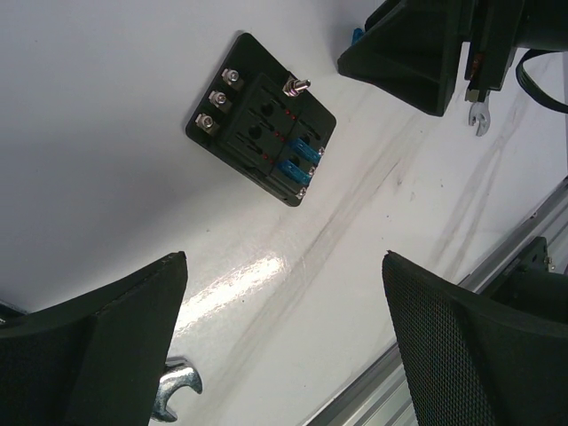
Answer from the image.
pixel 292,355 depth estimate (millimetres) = 239
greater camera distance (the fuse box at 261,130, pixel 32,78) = fuse box at 261,130
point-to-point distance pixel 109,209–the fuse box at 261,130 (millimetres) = 86
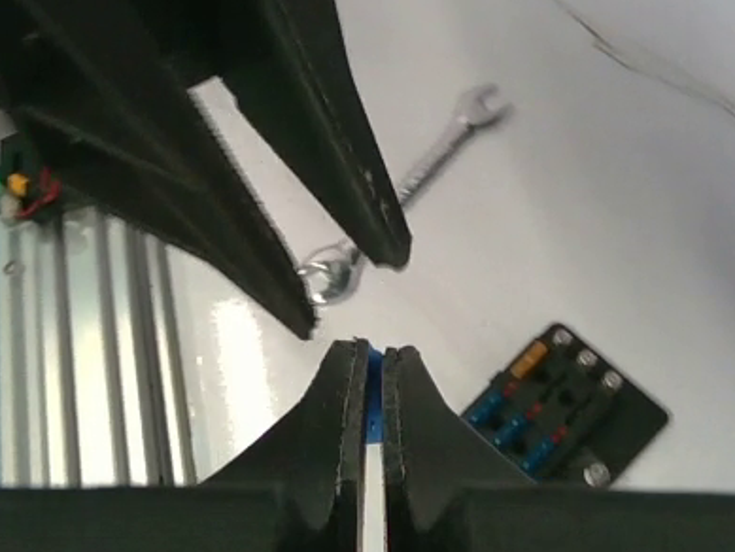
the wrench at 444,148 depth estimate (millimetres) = 416
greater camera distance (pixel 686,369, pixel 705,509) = pixel 686,369
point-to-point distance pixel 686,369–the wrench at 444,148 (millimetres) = 173
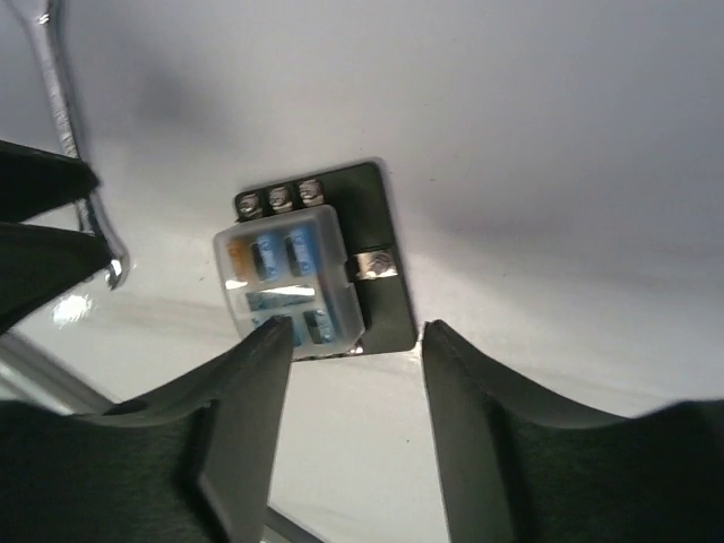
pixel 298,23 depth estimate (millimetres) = 177
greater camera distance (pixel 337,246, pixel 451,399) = pixel 337,246
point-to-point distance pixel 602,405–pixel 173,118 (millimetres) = 231
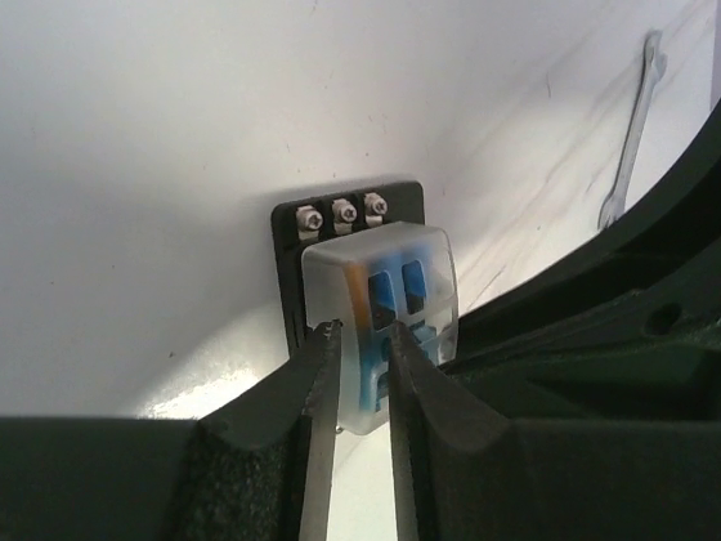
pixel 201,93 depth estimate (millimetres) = 141
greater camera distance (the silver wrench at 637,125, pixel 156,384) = silver wrench at 637,125
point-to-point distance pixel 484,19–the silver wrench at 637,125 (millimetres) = 201
